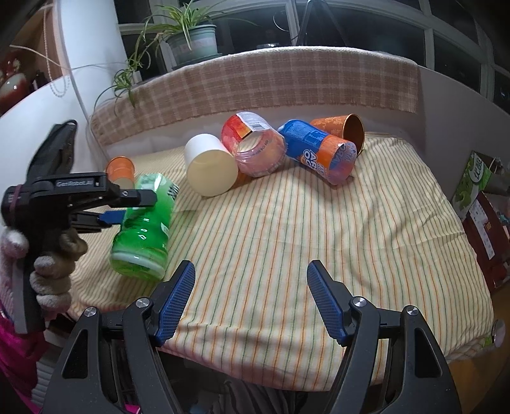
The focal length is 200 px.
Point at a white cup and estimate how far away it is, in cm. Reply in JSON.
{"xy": [211, 167], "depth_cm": 25.7}
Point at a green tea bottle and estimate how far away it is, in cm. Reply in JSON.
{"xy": [139, 253], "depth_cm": 16.3}
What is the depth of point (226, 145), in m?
0.29
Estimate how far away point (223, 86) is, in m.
0.36
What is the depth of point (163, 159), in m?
0.43
